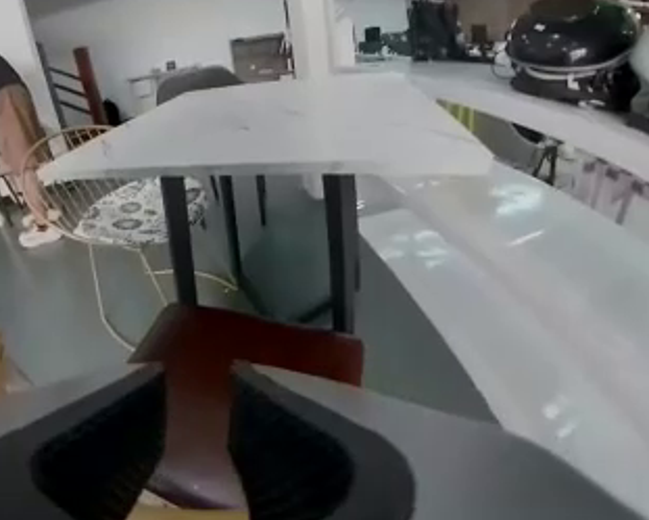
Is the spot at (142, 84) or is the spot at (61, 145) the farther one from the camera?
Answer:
the spot at (142, 84)
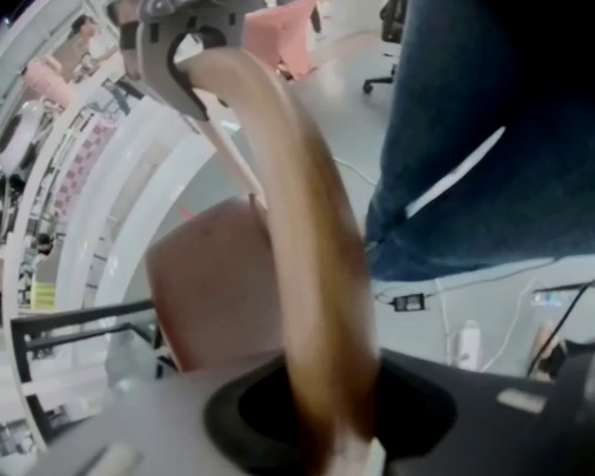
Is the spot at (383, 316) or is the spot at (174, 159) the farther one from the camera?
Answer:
the spot at (174, 159)
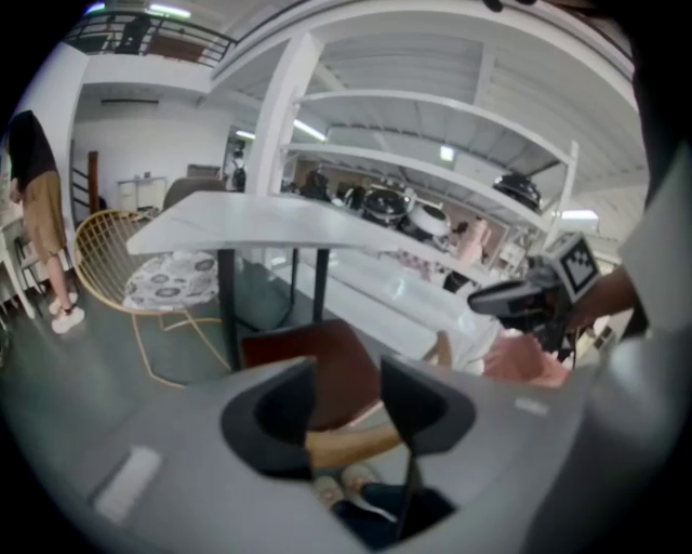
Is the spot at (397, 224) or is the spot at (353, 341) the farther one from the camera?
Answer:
the spot at (397, 224)
